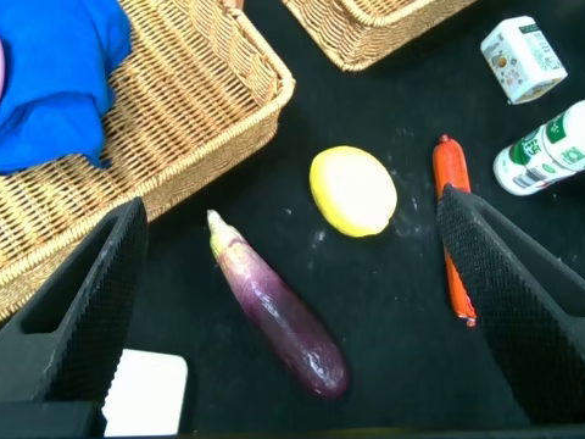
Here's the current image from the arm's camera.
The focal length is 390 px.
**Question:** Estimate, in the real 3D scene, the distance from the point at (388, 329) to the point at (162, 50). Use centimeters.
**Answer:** 33.0 centimeters

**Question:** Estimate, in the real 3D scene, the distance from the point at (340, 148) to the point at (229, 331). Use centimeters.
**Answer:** 17.6 centimeters

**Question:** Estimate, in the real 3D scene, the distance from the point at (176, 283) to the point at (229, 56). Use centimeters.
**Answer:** 20.9 centimeters

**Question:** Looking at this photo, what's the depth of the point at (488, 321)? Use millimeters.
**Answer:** 101 millimeters

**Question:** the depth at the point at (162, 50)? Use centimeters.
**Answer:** 36.8 centimeters

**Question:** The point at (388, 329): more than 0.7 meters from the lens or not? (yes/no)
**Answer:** no

